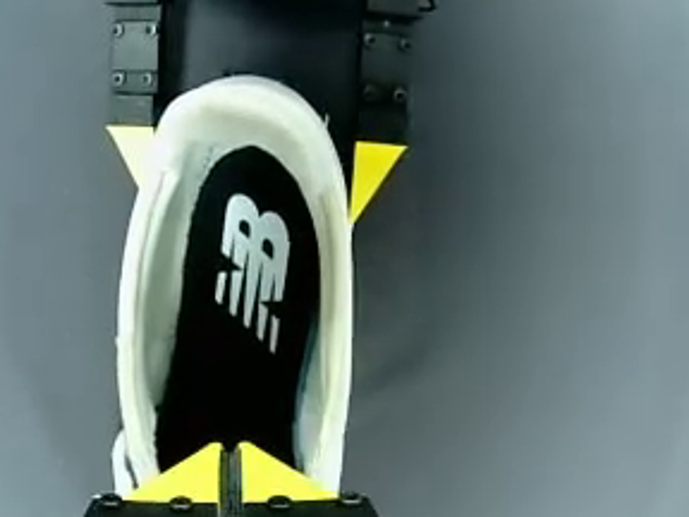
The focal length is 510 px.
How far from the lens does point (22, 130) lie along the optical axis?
21.4 cm

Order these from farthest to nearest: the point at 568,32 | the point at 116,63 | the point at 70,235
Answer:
the point at 568,32
the point at 70,235
the point at 116,63

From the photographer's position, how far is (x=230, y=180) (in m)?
0.196

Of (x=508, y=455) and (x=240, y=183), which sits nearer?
(x=240, y=183)

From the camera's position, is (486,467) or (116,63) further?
(486,467)

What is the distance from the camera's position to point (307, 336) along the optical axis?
20.1 centimetres

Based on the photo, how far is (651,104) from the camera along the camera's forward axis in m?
0.266

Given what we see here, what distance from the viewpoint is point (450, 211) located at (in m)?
0.249

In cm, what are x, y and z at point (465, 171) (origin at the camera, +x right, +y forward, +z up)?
(6.2, 24.9, 4.3)

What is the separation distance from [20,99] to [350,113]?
0.170 m

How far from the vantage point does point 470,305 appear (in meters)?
0.253

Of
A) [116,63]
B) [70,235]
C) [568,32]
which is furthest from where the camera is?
[568,32]

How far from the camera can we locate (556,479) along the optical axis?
10.70 inches

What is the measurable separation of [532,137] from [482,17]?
69mm

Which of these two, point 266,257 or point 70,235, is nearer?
point 266,257

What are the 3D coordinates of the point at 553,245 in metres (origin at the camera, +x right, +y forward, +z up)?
(0.115, 0.259, 0.007)

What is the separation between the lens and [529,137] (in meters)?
0.253

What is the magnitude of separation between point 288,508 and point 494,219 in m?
0.201

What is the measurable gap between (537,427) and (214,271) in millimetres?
200

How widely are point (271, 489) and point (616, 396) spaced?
0.262 metres

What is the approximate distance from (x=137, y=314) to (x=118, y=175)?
10.2 centimetres

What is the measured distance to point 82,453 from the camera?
0.229 metres

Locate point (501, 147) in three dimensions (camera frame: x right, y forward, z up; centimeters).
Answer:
(8.3, 25.1, 5.6)
